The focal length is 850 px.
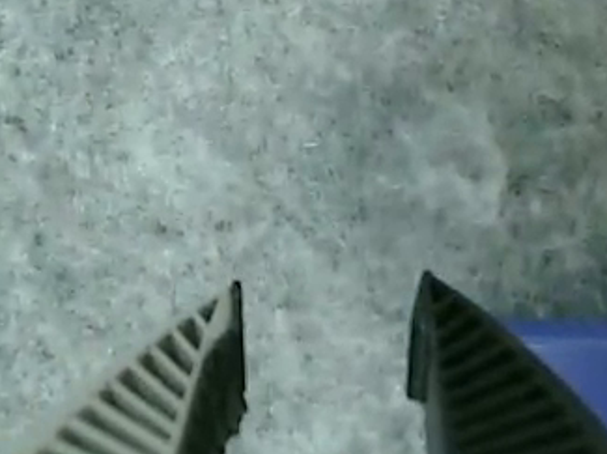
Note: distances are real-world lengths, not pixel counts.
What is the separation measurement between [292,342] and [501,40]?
7.0 centimetres

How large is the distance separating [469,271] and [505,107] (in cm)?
3.2

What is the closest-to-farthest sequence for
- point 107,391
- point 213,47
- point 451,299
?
point 107,391 → point 451,299 → point 213,47

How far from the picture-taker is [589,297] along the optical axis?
0.537ft

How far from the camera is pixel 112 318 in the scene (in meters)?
0.162

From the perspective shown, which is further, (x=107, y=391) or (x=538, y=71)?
(x=538, y=71)

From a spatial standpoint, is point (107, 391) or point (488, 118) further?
point (488, 118)

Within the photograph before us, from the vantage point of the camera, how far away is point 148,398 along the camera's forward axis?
10.4 cm

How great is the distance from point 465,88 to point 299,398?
67mm

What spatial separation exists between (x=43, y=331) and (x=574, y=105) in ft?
0.360

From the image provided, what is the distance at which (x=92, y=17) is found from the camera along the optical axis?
6.15 inches

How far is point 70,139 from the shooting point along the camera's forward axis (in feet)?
0.520

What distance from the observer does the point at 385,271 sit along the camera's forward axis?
0.162 m

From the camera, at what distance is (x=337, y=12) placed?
0.515 ft

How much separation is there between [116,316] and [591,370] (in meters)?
0.086

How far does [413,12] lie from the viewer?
157 millimetres

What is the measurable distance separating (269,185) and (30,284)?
0.049 m

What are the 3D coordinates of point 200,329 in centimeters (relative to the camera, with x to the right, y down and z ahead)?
(-1.4, 1.4, 11.7)

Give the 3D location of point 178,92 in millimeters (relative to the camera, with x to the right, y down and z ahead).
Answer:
(-23, -25, 158)

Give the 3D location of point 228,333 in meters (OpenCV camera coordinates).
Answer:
(-0.010, 0.015, 0.119)

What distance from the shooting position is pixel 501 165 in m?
0.161

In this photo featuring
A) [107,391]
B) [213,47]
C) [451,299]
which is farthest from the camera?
[213,47]

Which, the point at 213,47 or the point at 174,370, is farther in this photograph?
the point at 213,47
